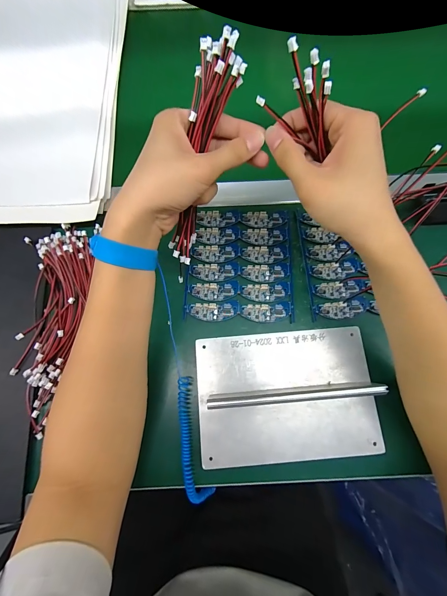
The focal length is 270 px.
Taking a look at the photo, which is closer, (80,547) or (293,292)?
(80,547)

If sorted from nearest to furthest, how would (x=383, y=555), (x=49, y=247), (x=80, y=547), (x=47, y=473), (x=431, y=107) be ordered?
1. (x=80, y=547)
2. (x=47, y=473)
3. (x=49, y=247)
4. (x=383, y=555)
5. (x=431, y=107)

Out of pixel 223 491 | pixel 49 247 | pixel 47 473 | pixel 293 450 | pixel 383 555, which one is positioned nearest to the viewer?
pixel 47 473

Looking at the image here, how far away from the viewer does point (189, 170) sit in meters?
0.216

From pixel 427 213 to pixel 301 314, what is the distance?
0.588ft

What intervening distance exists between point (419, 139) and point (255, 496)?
1.417m

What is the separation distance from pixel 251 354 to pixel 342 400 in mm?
114

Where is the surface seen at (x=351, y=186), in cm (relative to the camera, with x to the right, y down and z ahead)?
(9.7, -8.4, 20.3)

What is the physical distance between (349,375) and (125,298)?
0.858 ft

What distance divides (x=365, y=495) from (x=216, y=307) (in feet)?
2.078

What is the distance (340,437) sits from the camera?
29.5cm

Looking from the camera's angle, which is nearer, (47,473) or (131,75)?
(47,473)

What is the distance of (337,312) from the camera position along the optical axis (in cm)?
33.5

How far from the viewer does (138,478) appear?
297mm

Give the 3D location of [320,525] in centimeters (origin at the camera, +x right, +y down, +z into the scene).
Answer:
(15.4, 36.3, 42.7)

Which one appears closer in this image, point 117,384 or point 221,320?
point 117,384

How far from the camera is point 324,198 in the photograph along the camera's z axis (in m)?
0.211

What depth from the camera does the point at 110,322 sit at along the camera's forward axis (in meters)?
0.224

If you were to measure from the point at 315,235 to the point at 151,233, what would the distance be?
0.755ft

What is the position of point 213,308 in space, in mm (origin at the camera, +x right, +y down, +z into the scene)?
(-13, 14, 338)

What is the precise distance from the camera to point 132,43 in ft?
1.844

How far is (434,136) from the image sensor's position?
105.9 centimetres

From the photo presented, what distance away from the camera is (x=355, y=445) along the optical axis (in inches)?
11.50
